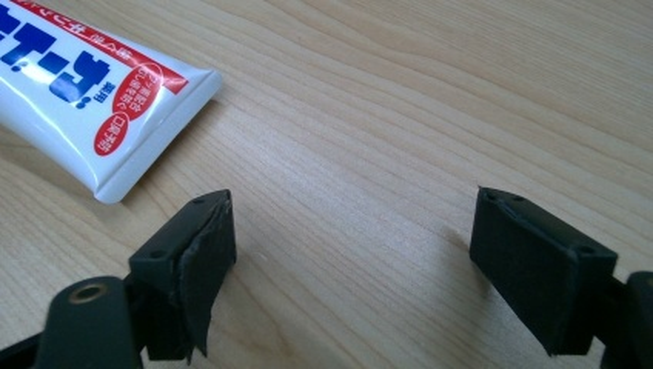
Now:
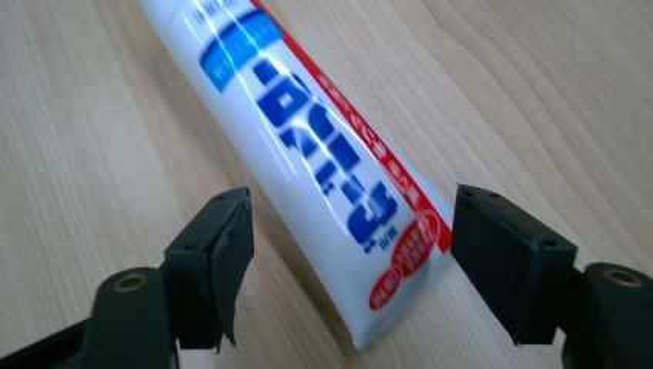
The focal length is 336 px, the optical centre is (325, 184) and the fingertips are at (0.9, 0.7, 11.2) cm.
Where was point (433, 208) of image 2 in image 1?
[152, 60]
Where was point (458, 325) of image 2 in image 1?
[230, 160]
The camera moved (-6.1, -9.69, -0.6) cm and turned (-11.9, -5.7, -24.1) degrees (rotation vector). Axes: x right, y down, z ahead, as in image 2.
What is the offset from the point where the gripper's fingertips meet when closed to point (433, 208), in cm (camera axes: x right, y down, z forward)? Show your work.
Match in image 1: (152, 60)
Lens distortion: small
Corrected for the turn = (152, 60) rotated by (11.9, 5.7, 24.1) degrees = (258, -80)
Shift in y = -80 - 208 = -288 px
Pixels from centre = -80 - 184 = -264 px
Depth = (focal length × move down - pixels from centre × move ahead) / shift = (336 × (-9.69) - (-264) × (-0.6)) / (-288) = (-3255.84 - 158.4) / (-288) = -3414.24 / (-288) = 11.9 cm
Right of the camera = (x - centre x) × depth / focal length = (433 - 325) × 11.9 / 336 = 3.8 cm
Down from the camera = (y - centre y) × depth / focal length = (208 - 184) × 11.9 / 336 = 0.9 cm
Offset = (right, down, depth) - fingertips = (3.8, 0.9, 11.9) - (0.9, 0.7, 11.2) = (2.9, 0.2, 0.7) cm
Between the fingers? maybe
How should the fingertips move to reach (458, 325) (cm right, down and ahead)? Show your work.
Match in image 1: (230, 160)
Lens distortion: small
Corrected for the turn = (230, 160) rotated by (11.9, 5.7, 24.1) degrees = (294, 60)
Shift in y = 60 - 325 = -265 px
Pixels from centre = 60 - 184 = -124 px
Depth = (focal length × move down - pixels from centre × move ahead) / shift = (336 × (-9.69) - (-124) × (-0.6)) / (-265) = (-3255.84 - 74.4) / (-265) = -3330.24 / (-265) = 12.6 cm
Right of the camera = (x - centre x) × depth / focal length = (458 - 325) × 12.6 / 336 = 5.0 cm
Down from the camera = (y - centre y) × depth / focal length = (325 - 184) × 12.6 / 336 = 5.3 cm
Offset = (right, down, depth) - fingertips = (5.0, 5.3, 12.6) - (0.9, 0.7, 11.2) = (4.1, 4.6, 1.4) cm
Between the fingers? no
